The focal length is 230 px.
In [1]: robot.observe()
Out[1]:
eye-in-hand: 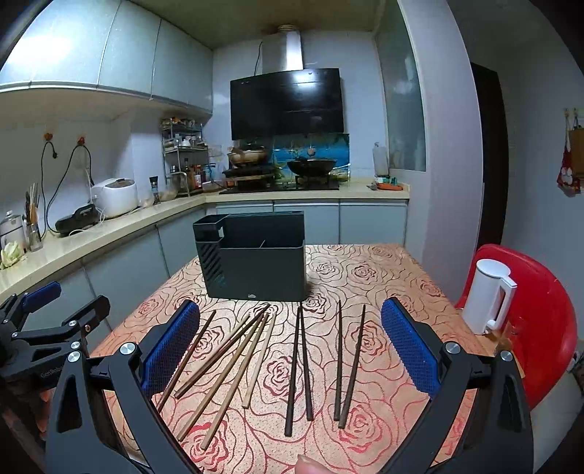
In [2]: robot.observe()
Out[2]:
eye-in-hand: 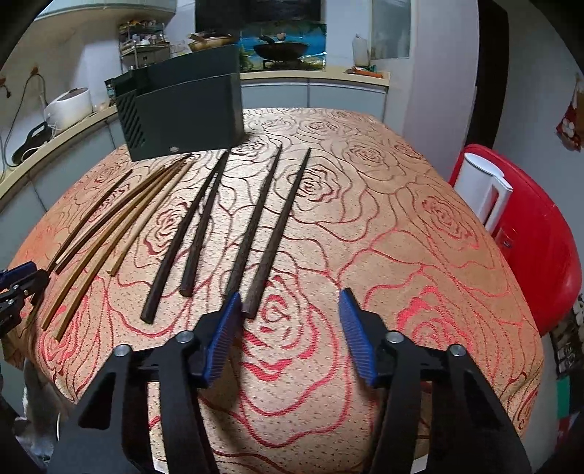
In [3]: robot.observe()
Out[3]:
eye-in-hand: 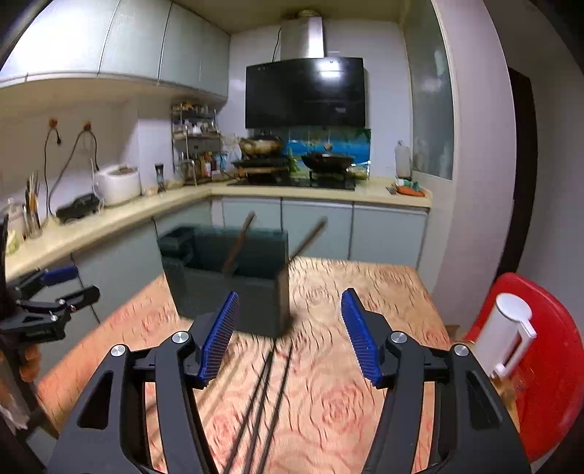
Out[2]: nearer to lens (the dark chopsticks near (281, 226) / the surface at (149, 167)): The dark chopsticks near (281, 226).
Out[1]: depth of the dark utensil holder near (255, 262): 16.0 inches.
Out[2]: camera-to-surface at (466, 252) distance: 6.0 inches.
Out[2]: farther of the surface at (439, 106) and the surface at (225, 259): The surface at (439, 106).
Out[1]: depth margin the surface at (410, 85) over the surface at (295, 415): 24.1 inches.
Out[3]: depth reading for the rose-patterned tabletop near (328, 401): 9.1 inches.
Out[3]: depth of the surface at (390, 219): 39.9 inches.
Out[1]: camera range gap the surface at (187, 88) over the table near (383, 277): 29.5 inches.
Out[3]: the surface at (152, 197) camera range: 42.0 inches.
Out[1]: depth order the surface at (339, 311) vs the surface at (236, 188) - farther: The surface at (236, 188).
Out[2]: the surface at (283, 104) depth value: 37.9 inches.
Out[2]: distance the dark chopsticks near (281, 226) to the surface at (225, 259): 2.0 inches.
